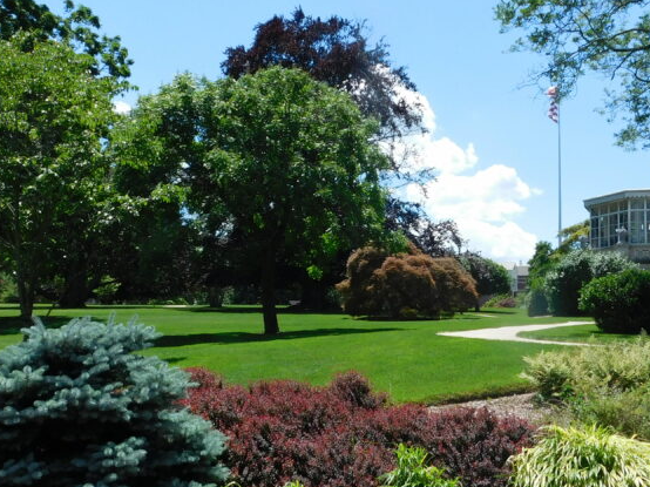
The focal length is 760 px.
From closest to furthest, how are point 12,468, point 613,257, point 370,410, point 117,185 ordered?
point 12,468 < point 370,410 < point 117,185 < point 613,257

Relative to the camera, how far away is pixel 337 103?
21285mm

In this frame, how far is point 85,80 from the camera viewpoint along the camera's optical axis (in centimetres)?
1206

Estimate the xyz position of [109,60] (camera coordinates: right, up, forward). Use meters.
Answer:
(-6.81, 5.83, 24.77)

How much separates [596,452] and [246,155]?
15083mm

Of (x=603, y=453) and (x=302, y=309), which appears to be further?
(x=302, y=309)

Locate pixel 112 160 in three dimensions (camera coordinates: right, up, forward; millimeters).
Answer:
(-3201, 1261, 11781)

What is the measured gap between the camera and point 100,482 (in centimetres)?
445

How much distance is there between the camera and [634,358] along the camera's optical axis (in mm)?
8741

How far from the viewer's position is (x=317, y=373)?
11.2 metres

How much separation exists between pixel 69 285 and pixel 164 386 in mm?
29095

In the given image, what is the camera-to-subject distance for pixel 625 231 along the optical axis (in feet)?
143

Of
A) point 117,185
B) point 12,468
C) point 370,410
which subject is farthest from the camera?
point 117,185

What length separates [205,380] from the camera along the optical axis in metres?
6.87

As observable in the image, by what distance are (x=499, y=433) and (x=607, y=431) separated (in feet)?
2.91

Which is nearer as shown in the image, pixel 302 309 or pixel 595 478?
pixel 595 478

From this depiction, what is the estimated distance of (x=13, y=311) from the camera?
33.1 metres

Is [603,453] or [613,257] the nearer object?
[603,453]

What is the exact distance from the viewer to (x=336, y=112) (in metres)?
21.2

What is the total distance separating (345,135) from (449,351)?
912 cm

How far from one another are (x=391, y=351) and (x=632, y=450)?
863cm

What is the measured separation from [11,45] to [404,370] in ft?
25.9

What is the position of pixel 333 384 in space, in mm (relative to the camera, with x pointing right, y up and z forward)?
(88, -1291, 7003)
